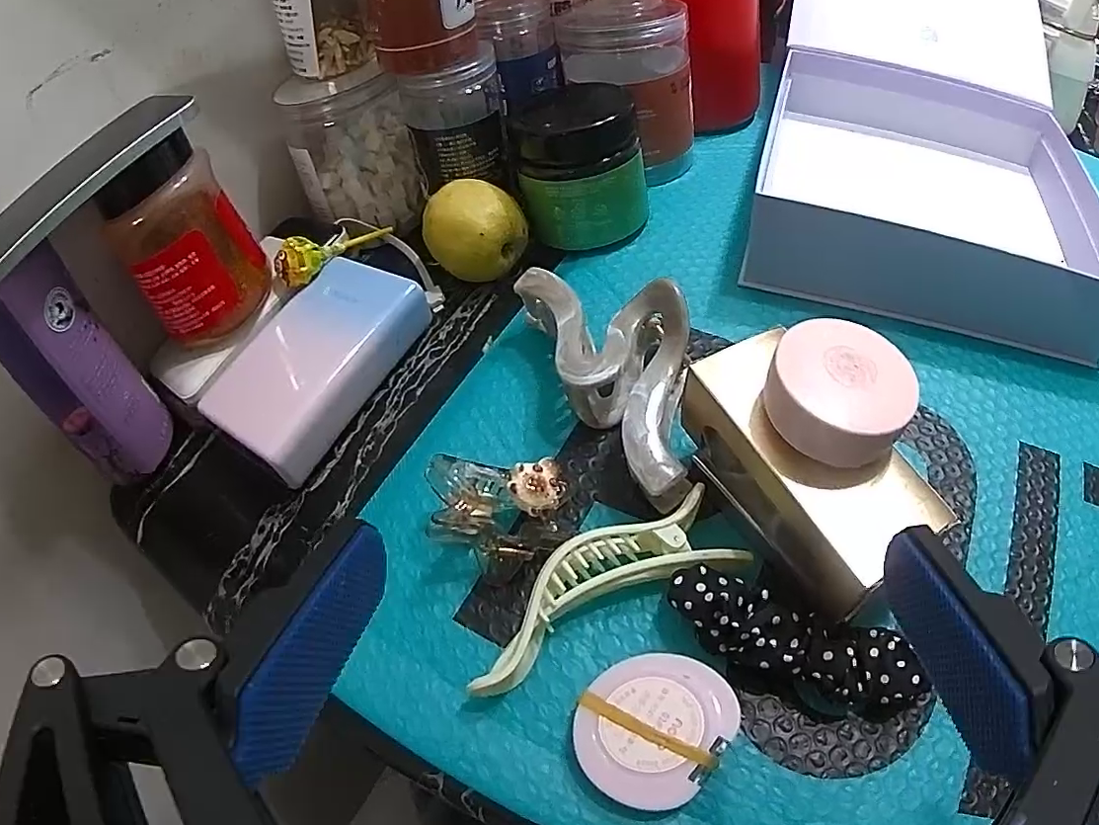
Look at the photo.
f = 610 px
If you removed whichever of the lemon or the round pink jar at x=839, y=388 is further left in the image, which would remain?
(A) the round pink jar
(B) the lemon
(A) the round pink jar
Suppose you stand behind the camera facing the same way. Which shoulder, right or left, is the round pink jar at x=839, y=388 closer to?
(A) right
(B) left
(A) right
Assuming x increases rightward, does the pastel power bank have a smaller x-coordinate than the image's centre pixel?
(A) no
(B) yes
(B) yes
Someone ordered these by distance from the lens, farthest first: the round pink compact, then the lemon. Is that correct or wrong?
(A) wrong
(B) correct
(A) wrong
